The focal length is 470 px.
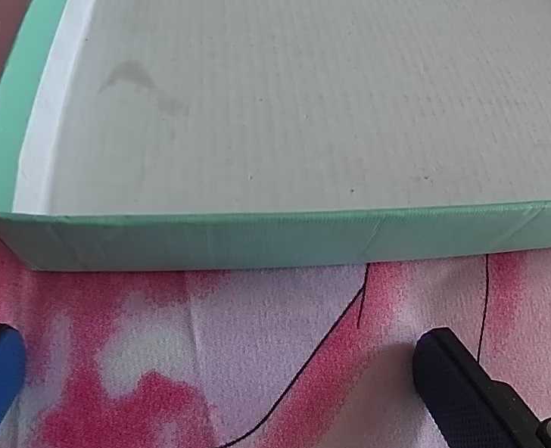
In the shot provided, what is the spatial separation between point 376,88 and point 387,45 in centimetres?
2.5

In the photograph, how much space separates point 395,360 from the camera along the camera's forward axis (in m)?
0.11

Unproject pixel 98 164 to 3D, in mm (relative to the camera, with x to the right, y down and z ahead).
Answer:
(-51, -17, 127)

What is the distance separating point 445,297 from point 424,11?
122mm

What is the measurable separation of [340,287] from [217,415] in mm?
44

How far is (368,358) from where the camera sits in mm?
109

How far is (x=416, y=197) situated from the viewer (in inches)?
5.16

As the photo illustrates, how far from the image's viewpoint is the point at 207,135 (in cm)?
13.5

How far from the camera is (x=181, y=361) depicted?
0.10 meters

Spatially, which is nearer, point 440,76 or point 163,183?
point 163,183

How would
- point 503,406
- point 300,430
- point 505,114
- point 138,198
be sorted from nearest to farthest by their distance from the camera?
point 503,406 → point 300,430 → point 138,198 → point 505,114

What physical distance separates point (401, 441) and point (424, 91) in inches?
4.36

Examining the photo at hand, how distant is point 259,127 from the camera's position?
0.14 metres

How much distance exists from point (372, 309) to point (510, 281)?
0.04 metres

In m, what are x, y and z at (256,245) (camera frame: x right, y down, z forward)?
(-0.004, 0.005, 0.103)

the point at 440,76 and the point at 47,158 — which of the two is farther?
the point at 440,76

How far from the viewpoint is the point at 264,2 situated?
6.58 inches

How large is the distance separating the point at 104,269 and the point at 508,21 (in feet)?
0.64

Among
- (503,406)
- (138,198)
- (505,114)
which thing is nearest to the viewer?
(503,406)

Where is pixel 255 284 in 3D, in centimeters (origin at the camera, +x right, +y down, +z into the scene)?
(-0.5, 1.5, 11.6)

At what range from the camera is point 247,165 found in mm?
131

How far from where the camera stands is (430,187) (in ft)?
0.44

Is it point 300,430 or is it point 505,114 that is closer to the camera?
point 300,430
